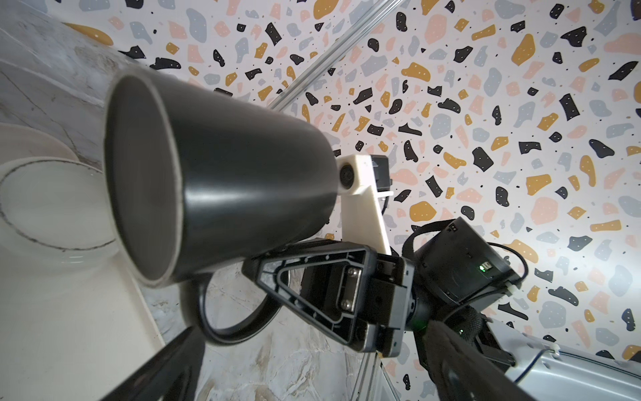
Give the vector from the gripper fingertips to the black mug in millimeters, in the camera frame with x right, y down, z forward.
(-31, -61, -22)

from the fingertips to the handle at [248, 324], what's the x, y, z offset in millimeters? axes are x right, y down, z forward.
(-39, 11, 33)

